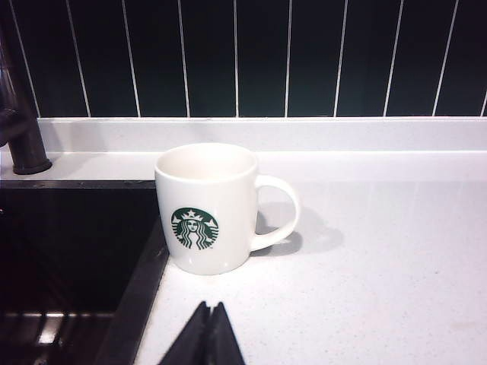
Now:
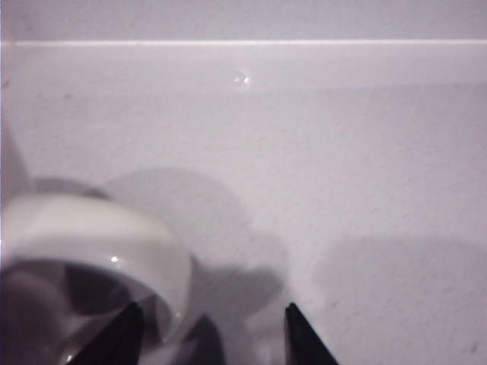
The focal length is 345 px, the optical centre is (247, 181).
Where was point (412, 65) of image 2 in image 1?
[439, 164]
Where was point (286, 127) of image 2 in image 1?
[348, 190]
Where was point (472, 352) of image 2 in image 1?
[434, 274]
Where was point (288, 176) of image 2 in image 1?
[347, 209]
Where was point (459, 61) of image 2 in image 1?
[477, 162]
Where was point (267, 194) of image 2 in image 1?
[335, 215]
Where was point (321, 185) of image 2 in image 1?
[365, 214]
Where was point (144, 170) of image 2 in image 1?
[273, 203]
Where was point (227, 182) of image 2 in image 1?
[314, 209]
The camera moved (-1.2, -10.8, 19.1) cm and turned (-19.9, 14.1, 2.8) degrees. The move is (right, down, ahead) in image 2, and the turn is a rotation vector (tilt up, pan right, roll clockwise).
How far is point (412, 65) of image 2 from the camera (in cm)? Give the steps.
Same point in image 1: (439, 164)
Lens distortion: small
Without the rotation = (439, 164) rotated by (19.9, -14.1, -2.8) degrees = (346, 37)
Disparity in x = 346 - 412 = -66 px
Pixels from centre = 346 - 247 = 99 px
Depth = (focal length * move right - pixels from centre * move ahead) / disparity = (345 * (-1.2) - 99 * 19.1) / (-66) = (-414 - 1890.9) / (-66) = -2304.9 / (-66) = 34.9 cm
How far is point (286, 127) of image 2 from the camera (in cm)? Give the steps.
Same point in image 1: (348, 190)
Lens distortion: small
Without the rotation = (348, 190) rotated by (19.9, -14.1, -2.8) degrees = (260, 65)
Disparity in y = 65 - 127 = -62 px
Pixels from centre = 65 - 181 = -116 px
Depth = (focal length * move down - pixels from centre * move ahead) / disparity = (345 * (-10.8) - (-116) * 19.1) / (-62) = (-3726 - (-2215.6)) / (-62) = -1510.4 / (-62) = 24.4 cm
